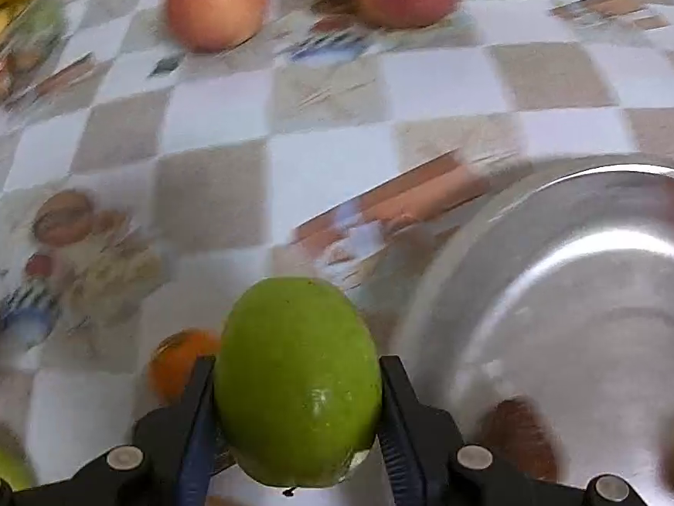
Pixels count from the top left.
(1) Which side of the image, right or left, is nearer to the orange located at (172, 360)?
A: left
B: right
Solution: A: left
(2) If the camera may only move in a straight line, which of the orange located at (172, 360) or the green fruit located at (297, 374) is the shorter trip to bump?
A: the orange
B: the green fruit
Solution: B: the green fruit
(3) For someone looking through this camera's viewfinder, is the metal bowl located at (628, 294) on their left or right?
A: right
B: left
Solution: A: right
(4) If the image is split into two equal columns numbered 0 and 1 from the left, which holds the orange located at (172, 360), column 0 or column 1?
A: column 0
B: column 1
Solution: A: column 0
